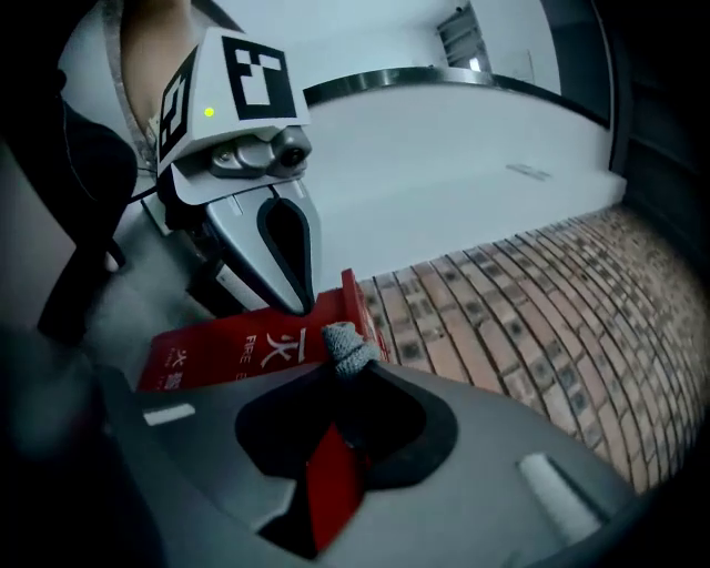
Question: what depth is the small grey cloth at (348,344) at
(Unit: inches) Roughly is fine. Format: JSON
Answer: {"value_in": 4}

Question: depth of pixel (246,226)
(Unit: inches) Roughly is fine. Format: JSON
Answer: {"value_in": 4}

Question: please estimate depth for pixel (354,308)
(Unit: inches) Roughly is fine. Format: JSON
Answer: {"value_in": 7}

